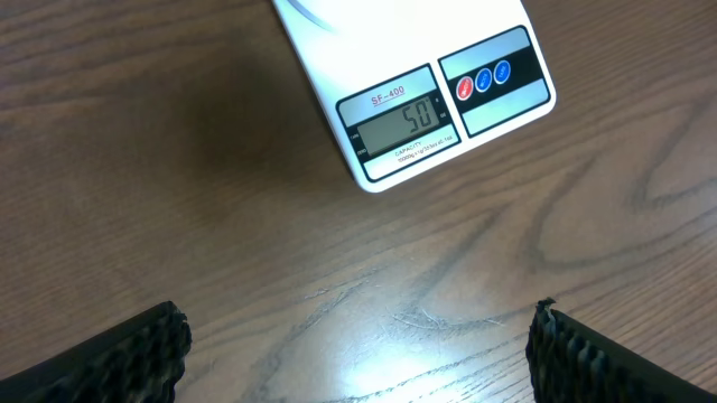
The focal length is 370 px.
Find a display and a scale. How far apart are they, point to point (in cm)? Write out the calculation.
Display: pixel (409, 121), depth ≈ 23.1 cm
Scale: pixel (427, 68), depth ≈ 23.2 cm
Gap across the image ≈ 3.6 cm
Depth gap = 23.2 - 23.1 = 0.1 cm
Distance = √(gap across the image² + depth gap²) = √(3.6² + 0.1²) = 3.6 cm
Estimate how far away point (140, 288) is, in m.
0.223
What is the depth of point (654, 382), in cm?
6.1
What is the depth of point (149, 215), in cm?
22.6
